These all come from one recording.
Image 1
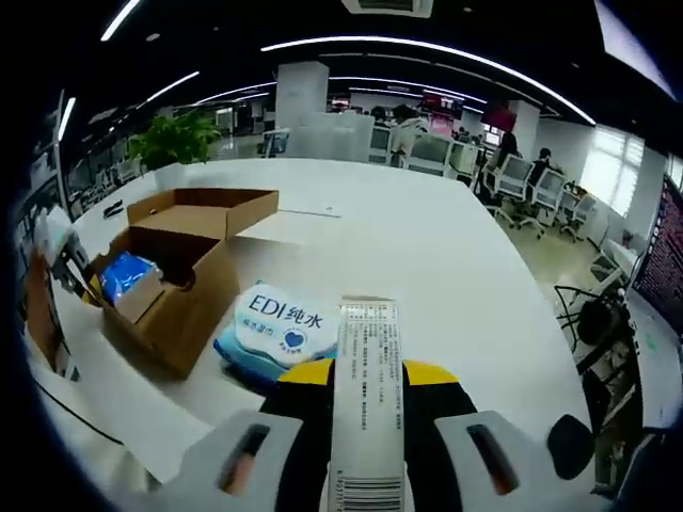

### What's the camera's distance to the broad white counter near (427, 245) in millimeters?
441

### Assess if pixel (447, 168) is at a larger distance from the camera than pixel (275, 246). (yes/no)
yes

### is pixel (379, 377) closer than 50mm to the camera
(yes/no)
no

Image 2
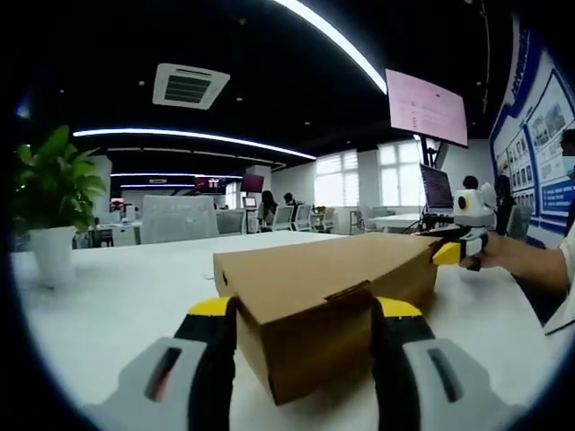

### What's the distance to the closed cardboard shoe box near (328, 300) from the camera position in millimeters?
103

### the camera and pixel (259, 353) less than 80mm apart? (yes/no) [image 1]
no

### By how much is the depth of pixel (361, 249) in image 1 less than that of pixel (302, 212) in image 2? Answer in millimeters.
3324

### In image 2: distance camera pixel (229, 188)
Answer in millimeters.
5607

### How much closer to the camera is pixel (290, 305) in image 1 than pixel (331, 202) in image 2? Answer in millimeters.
5502

